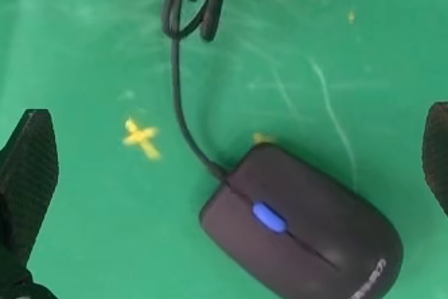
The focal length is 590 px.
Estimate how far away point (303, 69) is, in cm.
26.5
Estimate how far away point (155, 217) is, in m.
0.27
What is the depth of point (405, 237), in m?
0.31
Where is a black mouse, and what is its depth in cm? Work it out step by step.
Position in the image: (307, 229)
Endpoints: (269, 289), (339, 184)
Apparent size = sqrt((339 - 269)^2 + (289 - 184)^2) = 126 px
Real size ≈ 6.1 cm
Distance = focal length * real size / apparent size = 590 * 6.1 / 126 = 28.6 cm
